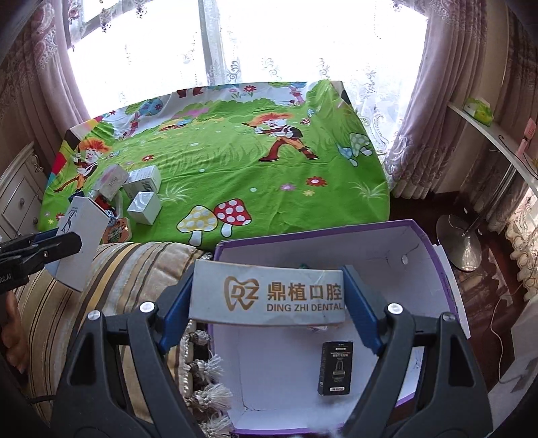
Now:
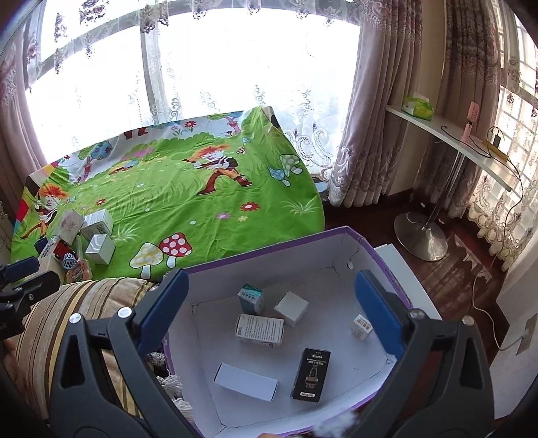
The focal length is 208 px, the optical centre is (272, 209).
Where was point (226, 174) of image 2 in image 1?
[290, 143]
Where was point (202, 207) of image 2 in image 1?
[264, 174]
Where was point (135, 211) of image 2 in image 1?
[187, 171]
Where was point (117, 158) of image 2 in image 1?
[168, 115]
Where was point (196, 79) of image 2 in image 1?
[259, 44]
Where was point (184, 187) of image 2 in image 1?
[244, 152]
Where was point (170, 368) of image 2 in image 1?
[212, 349]
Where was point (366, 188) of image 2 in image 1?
[417, 182]
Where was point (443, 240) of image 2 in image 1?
[478, 252]
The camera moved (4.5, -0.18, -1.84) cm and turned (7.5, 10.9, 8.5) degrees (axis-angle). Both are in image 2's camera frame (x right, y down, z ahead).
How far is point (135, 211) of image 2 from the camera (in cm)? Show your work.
Match in image 1: (187, 171)
Lens distortion: too large to triangulate
Depth ≈ 36.8 cm
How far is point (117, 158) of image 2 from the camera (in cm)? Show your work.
Match in image 1: (168, 115)
Lens distortion: too large to triangulate
Depth ≈ 59.3 cm
